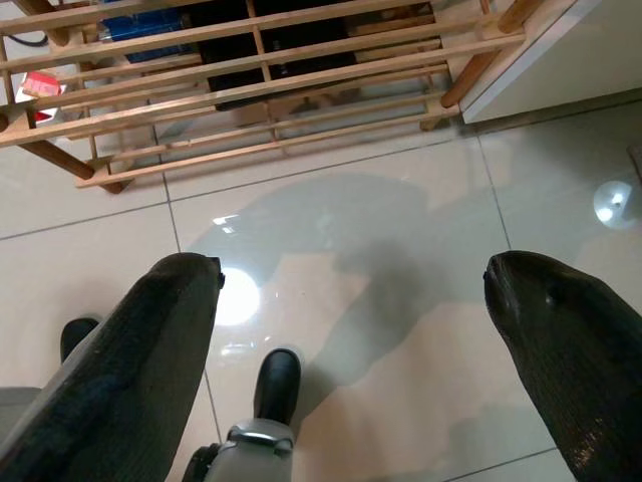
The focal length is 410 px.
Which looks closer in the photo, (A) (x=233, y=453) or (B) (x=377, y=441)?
(A) (x=233, y=453)

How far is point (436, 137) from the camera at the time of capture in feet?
2.361

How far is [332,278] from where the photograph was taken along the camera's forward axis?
68.7 centimetres

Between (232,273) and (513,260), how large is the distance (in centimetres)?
62.6

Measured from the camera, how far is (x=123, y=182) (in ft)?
2.261

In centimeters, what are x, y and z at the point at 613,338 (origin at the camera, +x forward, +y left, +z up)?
(6.3, -4.6, -1.6)

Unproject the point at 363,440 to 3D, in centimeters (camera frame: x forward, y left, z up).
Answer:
(65.9, -6.7, -33.3)

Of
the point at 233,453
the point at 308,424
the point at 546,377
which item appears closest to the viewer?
the point at 546,377

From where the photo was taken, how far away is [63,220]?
67.6 cm

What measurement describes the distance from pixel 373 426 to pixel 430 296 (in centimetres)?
23.3

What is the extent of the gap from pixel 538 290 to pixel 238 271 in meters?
0.634

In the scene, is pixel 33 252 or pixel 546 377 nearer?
pixel 546 377

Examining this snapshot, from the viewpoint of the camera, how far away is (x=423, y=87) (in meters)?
0.713

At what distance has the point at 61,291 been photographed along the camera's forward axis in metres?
0.665

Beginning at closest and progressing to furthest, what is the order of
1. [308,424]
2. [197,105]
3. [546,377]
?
1. [546,377]
2. [197,105]
3. [308,424]

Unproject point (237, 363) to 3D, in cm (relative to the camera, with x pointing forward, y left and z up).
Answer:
(66.4, 14.0, -20.8)

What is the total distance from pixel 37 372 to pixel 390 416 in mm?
576

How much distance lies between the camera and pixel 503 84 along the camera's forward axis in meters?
0.561

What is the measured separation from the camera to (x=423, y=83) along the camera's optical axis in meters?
0.712

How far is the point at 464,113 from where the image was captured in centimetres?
69.8

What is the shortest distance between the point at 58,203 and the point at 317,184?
43.9 centimetres

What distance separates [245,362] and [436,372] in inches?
12.56

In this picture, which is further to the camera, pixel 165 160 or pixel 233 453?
pixel 165 160
